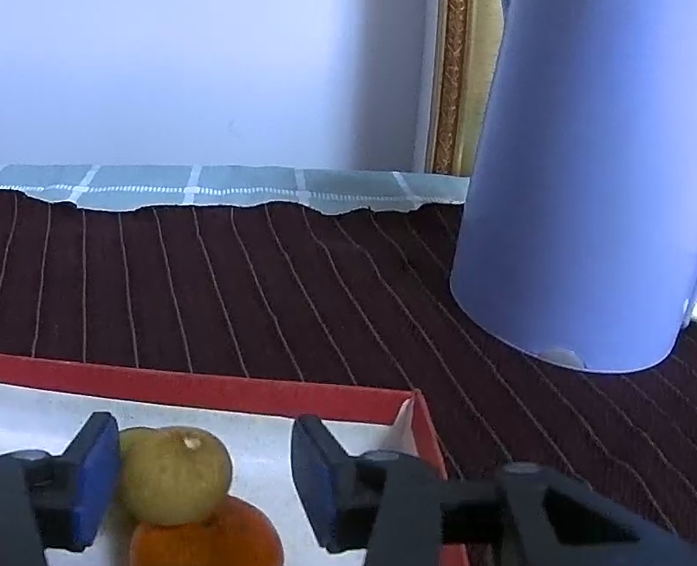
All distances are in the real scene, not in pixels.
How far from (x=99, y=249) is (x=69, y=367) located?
0.178 metres

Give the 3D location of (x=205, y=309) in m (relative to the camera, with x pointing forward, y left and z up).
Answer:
(0.337, 0.075, -0.014)

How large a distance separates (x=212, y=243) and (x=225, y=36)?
40.8 cm

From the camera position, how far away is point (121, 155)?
772 millimetres

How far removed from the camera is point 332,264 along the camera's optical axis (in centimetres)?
39.7

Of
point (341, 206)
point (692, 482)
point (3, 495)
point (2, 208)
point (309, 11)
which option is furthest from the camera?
point (309, 11)

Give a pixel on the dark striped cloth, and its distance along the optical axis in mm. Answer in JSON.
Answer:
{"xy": [140, 283], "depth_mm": 351}

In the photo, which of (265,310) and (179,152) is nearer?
(265,310)

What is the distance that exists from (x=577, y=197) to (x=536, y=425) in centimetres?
11.1

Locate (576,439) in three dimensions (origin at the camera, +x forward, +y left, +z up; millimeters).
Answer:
(275, -106, -70)

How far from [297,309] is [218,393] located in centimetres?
12.4

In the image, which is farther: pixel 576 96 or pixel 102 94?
pixel 102 94

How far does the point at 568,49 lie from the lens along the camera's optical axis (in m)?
0.287

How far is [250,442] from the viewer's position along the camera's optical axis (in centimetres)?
23.5

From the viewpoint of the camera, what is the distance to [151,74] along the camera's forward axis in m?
0.728

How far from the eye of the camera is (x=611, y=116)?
288 millimetres

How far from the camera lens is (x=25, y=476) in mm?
84

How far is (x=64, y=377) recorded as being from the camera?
22.2cm

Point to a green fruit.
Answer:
(176, 471)
